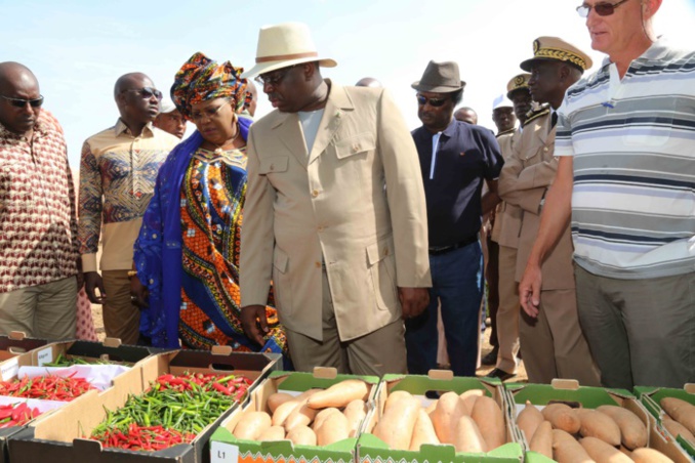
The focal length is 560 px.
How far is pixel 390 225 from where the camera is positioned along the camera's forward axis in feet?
8.52

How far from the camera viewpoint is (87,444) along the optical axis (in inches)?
56.4

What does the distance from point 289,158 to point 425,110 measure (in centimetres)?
153

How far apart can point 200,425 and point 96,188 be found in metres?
2.50

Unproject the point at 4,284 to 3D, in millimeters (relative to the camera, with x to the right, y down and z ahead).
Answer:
(-1985, 306, 3225)

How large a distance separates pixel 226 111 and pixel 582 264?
193 centimetres

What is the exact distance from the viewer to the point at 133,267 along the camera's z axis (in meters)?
3.72

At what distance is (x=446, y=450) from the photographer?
52.1 inches

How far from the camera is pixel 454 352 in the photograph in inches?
153

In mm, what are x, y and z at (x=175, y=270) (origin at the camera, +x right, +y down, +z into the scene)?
(-922, 212, 2992)

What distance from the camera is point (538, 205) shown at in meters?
3.37

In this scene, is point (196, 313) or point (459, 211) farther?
point (459, 211)

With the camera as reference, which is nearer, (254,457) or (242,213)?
(254,457)

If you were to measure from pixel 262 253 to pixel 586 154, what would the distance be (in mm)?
1475

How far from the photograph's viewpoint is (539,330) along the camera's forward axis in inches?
138

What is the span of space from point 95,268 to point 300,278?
1794 mm

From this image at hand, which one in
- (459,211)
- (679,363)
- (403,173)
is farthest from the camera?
(459,211)

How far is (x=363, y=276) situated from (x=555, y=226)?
845 mm

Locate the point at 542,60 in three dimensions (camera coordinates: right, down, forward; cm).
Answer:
(120, -105, 343)

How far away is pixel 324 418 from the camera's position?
64.8 inches

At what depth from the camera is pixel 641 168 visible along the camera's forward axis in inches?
77.7

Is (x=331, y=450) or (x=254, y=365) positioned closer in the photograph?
(x=331, y=450)

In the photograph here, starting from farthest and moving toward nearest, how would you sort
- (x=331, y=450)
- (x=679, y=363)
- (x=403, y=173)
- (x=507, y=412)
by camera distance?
(x=403, y=173) → (x=679, y=363) → (x=507, y=412) → (x=331, y=450)
